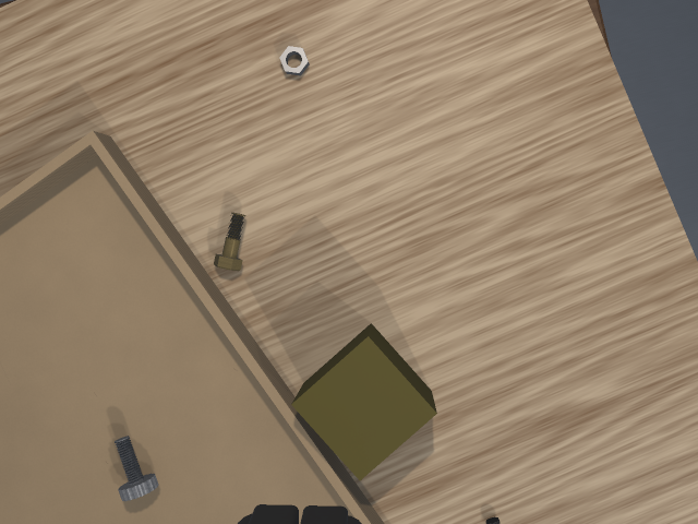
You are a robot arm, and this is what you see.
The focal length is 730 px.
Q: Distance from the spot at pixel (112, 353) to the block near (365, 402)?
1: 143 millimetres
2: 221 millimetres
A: 1
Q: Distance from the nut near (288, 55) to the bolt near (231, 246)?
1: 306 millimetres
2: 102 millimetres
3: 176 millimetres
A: 2
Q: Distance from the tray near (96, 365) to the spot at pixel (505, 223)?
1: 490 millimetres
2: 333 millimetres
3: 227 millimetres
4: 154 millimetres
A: 3
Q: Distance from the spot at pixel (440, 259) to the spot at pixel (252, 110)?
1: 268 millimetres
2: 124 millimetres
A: 2
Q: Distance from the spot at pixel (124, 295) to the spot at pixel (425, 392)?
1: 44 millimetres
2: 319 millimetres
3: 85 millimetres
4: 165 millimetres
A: 4
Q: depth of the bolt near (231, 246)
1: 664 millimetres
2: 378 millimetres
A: 2
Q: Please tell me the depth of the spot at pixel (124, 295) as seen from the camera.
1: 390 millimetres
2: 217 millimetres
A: 1
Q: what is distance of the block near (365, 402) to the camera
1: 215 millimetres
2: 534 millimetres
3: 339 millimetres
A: 3
